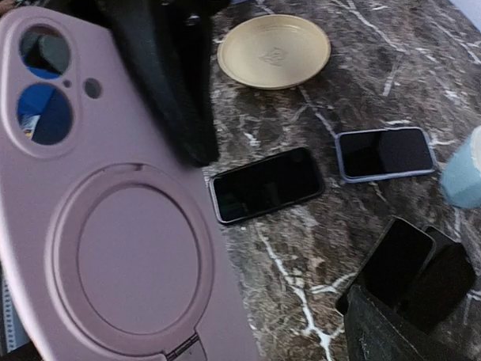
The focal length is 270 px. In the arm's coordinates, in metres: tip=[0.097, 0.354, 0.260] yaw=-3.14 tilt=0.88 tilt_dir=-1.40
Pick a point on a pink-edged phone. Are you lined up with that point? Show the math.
Pink-edged phone: at (110, 246)
Spot straight below the gripper: (233, 309)
Offset right in the picture ≈ -0.020 m
Offset up in the picture ≈ 0.017 m
Picture right, in the arm's axes = (cos(yaw), sin(yaw)) = (cos(-3.14), sin(-3.14)) = (-1.000, -0.002)
Picture up, in the arm's axes = (-sin(yaw), cos(yaw)) = (0.002, -1.000)
Move = offset right * picture right + offset up * picture up = -0.020 * (-1.000, -0.002) + 0.017 * (0.002, -1.000) = (0.020, -0.017) m
Goal = tip + move = (0.097, 0.354) + (0.020, -0.017) = (0.117, 0.337) m
Distance to move = sqrt(0.020^2 + (-0.017)^2) = 0.026 m
Lined up (within 0.02 m)? 0.026 >= 0.02, so no
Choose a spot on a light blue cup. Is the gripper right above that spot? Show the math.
Light blue cup: at (467, 175)
Spot straight below the gripper: (233, 309)
Offset right in the picture ≈ 0.244 m
Offset up in the picture ≈ 0.099 m
Picture right, in the arm's axes = (cos(yaw), sin(yaw)) = (cos(-3.14), sin(-3.14)) = (-1.000, -0.002)
Picture up, in the arm's axes = (-sin(yaw), cos(yaw)) = (0.002, -1.000)
Move = offset right * picture right + offset up * picture up = 0.244 * (-1.000, -0.002) + 0.099 * (0.002, -1.000) = (-0.244, -0.099) m
Goal = tip + move = (0.097, 0.354) + (-0.244, -0.099) = (-0.147, 0.255) m
Distance to move = sqrt((-0.244)^2 + (-0.099)^2) = 0.263 m
Lined up (within 0.02 m)? 0.263 >= 0.02, so no
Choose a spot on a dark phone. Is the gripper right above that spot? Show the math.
Dark phone: at (284, 179)
Spot straight below the gripper: (233, 309)
Offset right in the picture ≈ 0.022 m
Offset up in the picture ≈ 0.147 m
Picture right, in the arm's axes = (cos(yaw), sin(yaw)) = (cos(-3.14), sin(-3.14)) = (-1.000, -0.002)
Picture up, in the arm's axes = (-sin(yaw), cos(yaw)) = (0.002, -1.000)
Move = offset right * picture right + offset up * picture up = 0.022 * (-1.000, -0.002) + 0.147 * (0.002, -1.000) = (-0.022, -0.147) m
Goal = tip + move = (0.097, 0.354) + (-0.022, -0.147) = (0.075, 0.207) m
Distance to move = sqrt((-0.022)^2 + (-0.147)^2) = 0.149 m
Lined up (within 0.02 m)? 0.149 >= 0.02, so no
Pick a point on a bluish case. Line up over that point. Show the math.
Bluish case: at (370, 178)
Spot straight below the gripper: (233, 309)
Offset right in the picture ≈ 0.141 m
Offset up in the picture ≈ 0.136 m
Picture right, in the arm's axes = (cos(yaw), sin(yaw)) = (cos(-3.14), sin(-3.14)) = (-1.000, -0.002)
Picture up, in the arm's axes = (-sin(yaw), cos(yaw)) = (0.002, -1.000)
Move = offset right * picture right + offset up * picture up = 0.141 * (-1.000, -0.002) + 0.136 * (0.002, -1.000) = (-0.141, -0.136) m
Goal = tip + move = (0.097, 0.354) + (-0.141, -0.136) = (-0.044, 0.218) m
Distance to move = sqrt((-0.141)^2 + (-0.136)^2) = 0.196 m
Lined up before the move (within 0.02 m)? 0.196 >= 0.02, so no
